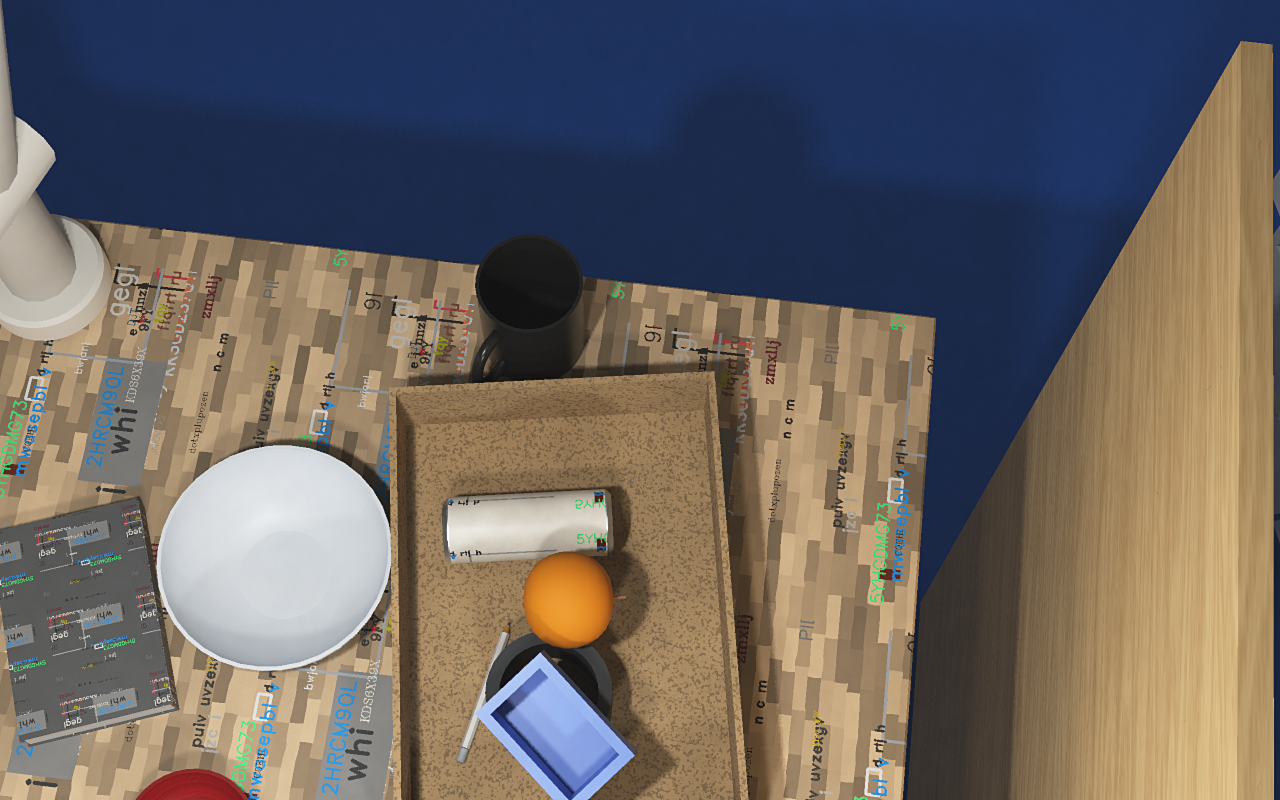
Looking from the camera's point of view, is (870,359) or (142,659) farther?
(870,359)

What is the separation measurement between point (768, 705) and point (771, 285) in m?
1.203

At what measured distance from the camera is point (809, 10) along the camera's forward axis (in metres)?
2.780

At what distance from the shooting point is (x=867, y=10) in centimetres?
278.1

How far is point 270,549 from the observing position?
4.998 ft

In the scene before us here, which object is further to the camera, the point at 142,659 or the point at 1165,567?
the point at 142,659

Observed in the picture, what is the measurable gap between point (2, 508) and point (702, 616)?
22.74 inches

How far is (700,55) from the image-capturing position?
2750mm

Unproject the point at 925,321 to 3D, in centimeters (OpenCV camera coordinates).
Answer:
(24.4, -6.7, 160.8)

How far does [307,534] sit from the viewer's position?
1528 millimetres

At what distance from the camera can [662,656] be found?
4.909 feet

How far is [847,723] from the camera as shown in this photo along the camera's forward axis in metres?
1.481

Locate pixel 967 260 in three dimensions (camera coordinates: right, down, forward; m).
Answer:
(0.458, -0.195, 2.635)

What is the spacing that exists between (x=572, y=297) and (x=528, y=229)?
108.0cm

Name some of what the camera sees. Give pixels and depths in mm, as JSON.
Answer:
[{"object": "mug", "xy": [529, 300], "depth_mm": 1606}, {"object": "can", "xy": [527, 525], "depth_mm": 1480}]

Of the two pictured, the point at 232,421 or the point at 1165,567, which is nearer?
the point at 1165,567

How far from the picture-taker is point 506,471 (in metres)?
1.551

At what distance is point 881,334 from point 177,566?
24.08 inches
